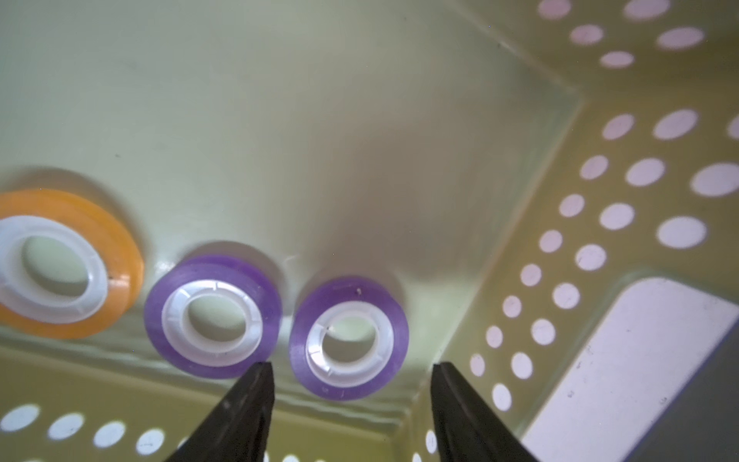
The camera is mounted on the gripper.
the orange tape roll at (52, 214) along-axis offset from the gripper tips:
0.023 m.
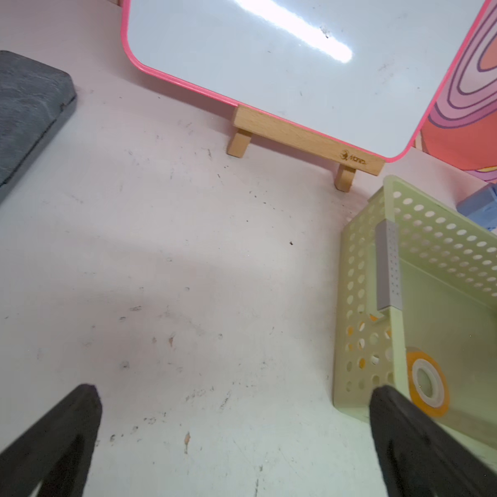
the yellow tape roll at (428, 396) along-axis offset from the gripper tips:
0.116 m.
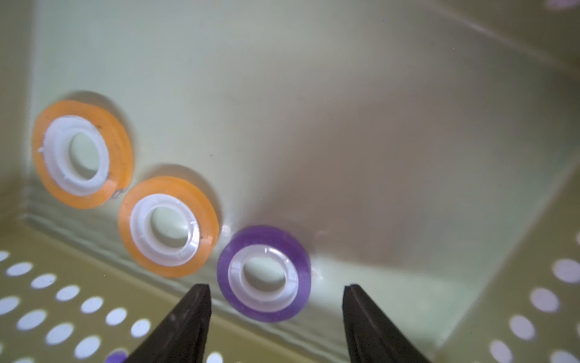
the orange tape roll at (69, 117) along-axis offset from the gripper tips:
0.047 m.
